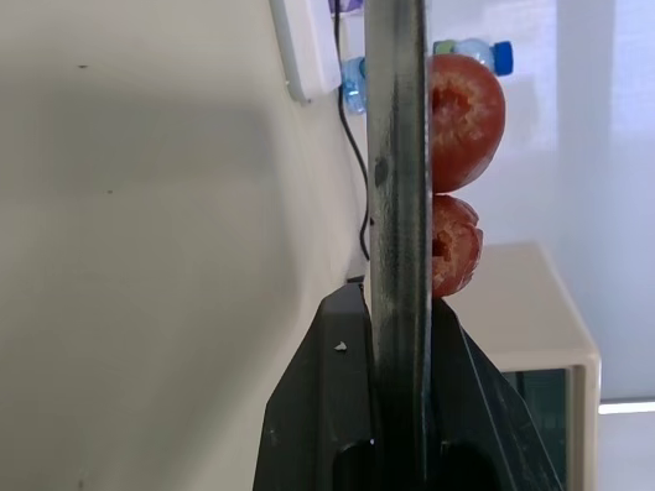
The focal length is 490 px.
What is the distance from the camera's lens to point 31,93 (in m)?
0.123

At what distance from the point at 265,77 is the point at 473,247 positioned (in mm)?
267

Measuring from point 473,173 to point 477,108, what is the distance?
0.038 ft

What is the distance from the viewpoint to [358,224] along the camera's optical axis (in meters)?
0.598

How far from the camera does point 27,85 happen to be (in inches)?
4.78

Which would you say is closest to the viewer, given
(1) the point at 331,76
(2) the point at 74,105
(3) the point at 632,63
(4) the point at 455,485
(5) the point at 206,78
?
(4) the point at 455,485

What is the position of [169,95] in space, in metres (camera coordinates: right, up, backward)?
(-0.062, 0.058, -0.190)

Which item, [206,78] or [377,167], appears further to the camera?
[206,78]

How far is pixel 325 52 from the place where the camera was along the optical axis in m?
0.380

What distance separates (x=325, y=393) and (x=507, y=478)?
0.081 feet

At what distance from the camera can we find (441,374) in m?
0.069

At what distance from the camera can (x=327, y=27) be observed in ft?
1.306

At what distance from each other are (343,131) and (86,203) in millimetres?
441

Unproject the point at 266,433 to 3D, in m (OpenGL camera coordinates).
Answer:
(-0.008, -0.025, -0.063)

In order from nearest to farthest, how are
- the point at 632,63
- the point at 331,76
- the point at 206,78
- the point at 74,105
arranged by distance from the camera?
the point at 74,105
the point at 206,78
the point at 331,76
the point at 632,63

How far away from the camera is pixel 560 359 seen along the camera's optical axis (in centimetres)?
33.6

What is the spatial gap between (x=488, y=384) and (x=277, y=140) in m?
0.285

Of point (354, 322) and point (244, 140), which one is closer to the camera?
point (354, 322)

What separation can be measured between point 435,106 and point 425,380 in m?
0.041

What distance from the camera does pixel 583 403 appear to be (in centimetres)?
34.6

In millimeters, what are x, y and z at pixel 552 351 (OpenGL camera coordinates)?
(157, -74, -336)

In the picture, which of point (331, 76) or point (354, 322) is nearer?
point (354, 322)

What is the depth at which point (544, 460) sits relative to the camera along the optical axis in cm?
6.0
